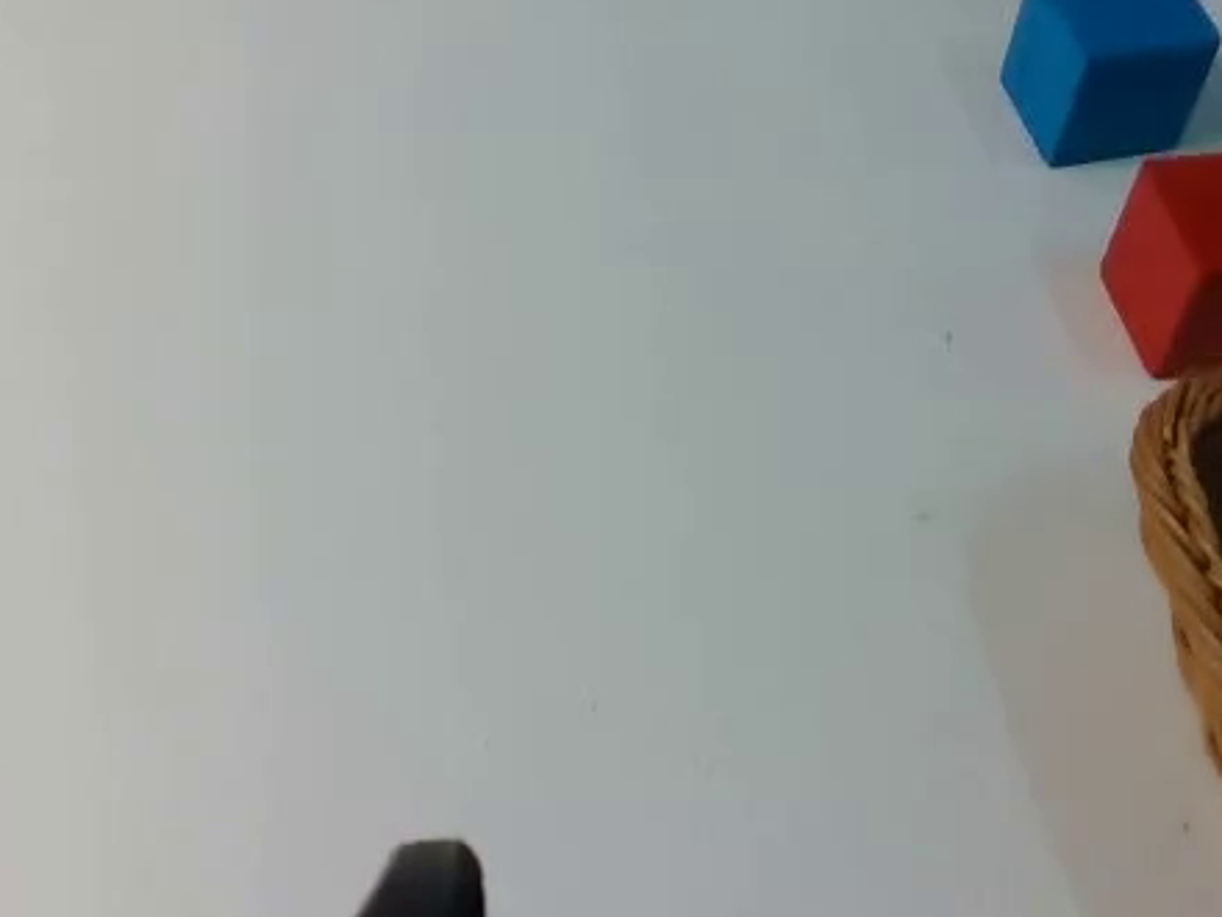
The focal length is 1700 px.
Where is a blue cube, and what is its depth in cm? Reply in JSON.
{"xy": [1112, 54], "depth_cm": 56.4}
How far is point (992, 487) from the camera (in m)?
0.52
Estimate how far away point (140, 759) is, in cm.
46.2
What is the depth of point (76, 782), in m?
0.46
